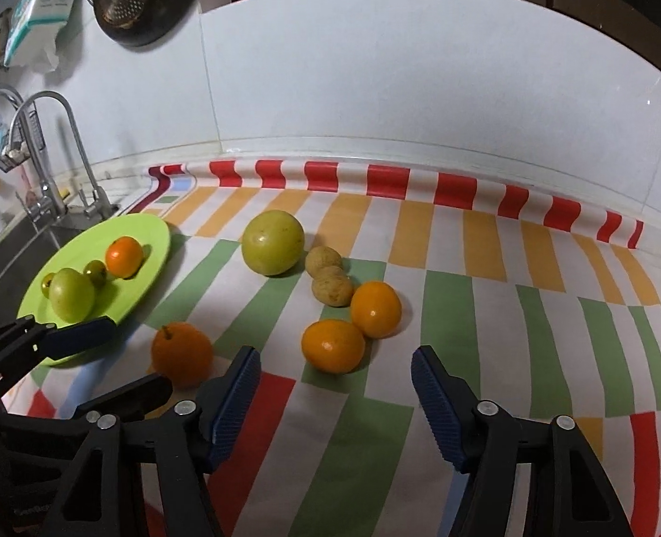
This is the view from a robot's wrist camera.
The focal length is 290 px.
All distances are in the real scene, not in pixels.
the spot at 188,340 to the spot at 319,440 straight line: 0.091 metres
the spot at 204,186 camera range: 0.379 metres
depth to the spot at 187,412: 0.071 metres
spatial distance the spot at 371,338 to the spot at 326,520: 0.113 metres
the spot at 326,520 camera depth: 0.099 metres
